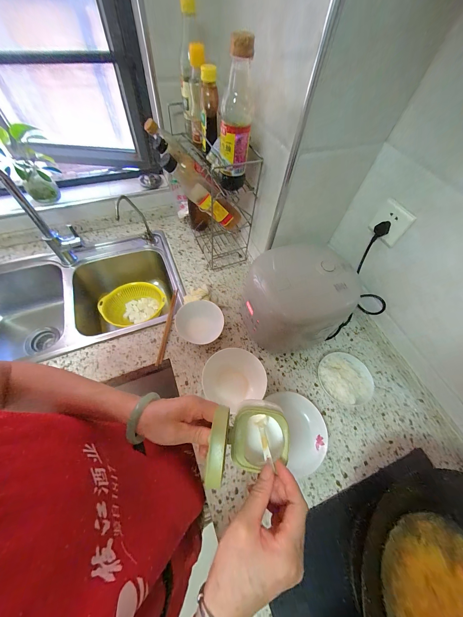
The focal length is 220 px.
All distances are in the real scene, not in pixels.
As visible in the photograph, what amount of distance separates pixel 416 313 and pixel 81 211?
3.527 ft

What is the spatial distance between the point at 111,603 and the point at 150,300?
0.78 m

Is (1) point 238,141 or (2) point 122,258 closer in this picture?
(1) point 238,141

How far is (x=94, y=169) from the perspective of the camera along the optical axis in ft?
2.81

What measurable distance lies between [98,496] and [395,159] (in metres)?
0.83

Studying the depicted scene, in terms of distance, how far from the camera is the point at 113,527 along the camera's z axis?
0.24 m

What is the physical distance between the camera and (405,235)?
52.2 cm

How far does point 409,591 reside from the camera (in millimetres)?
350

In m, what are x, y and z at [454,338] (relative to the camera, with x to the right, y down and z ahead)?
(0.522, 0.069, 0.521)

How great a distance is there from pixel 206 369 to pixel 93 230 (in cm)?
68.0

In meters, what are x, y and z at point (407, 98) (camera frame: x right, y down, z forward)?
(0.351, -0.419, 0.444)

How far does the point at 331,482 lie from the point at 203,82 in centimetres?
94.1

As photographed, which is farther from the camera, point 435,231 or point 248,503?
point 435,231

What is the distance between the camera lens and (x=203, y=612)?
0.20m

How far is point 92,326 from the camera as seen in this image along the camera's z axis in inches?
32.47

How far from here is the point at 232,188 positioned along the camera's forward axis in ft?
1.82

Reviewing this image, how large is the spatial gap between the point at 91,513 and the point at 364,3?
722 mm

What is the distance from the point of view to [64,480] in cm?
21.5

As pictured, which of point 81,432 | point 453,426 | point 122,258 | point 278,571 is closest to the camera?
point 278,571

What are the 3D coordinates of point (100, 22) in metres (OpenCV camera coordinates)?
(-0.394, -0.859, 0.669)

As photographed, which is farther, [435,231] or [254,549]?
[435,231]

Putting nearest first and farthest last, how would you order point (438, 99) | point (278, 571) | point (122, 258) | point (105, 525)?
point (278, 571), point (105, 525), point (438, 99), point (122, 258)

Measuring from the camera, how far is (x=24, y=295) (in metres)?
0.84
